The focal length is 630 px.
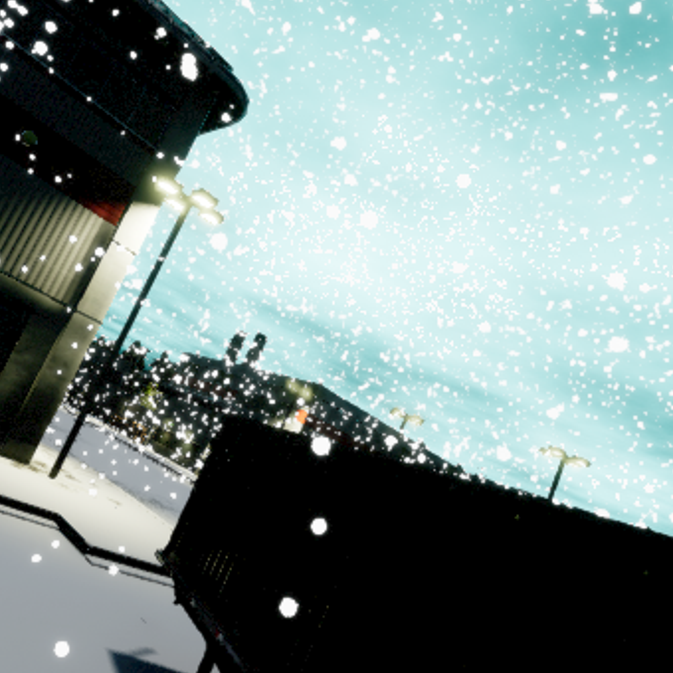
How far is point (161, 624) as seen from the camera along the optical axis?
10.6 metres

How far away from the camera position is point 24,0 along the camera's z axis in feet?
57.1

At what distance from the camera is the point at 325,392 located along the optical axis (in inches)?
2043

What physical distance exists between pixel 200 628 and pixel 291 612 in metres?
4.65

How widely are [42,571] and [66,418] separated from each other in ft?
158

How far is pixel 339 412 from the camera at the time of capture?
176 feet

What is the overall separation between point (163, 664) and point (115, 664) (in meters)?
0.98

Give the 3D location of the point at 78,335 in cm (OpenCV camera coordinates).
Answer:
(-817, -5, 1903)

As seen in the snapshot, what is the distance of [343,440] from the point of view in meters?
54.1

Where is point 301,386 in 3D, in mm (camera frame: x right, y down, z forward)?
(-3015, 3927, 49699)

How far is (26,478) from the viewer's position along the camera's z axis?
53.6 feet

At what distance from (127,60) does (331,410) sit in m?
37.0

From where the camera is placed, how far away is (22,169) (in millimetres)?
17659

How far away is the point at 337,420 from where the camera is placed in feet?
175

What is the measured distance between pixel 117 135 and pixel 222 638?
1737 centimetres

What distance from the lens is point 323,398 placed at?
5181cm

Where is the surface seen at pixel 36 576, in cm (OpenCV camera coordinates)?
(-495, 394, 984)
